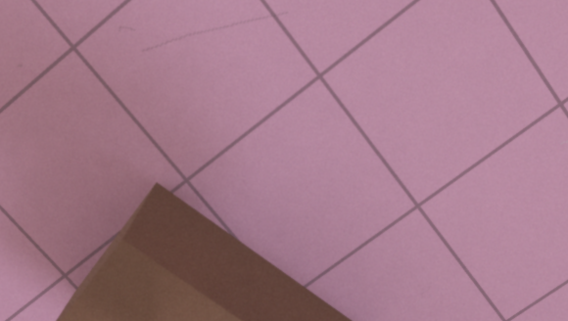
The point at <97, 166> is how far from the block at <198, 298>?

5.7cm.

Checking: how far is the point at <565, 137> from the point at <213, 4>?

10.2cm.

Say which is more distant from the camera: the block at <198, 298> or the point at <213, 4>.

The point at <213, 4>.

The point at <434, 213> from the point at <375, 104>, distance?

3.6cm.

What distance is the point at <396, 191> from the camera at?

15.8cm.

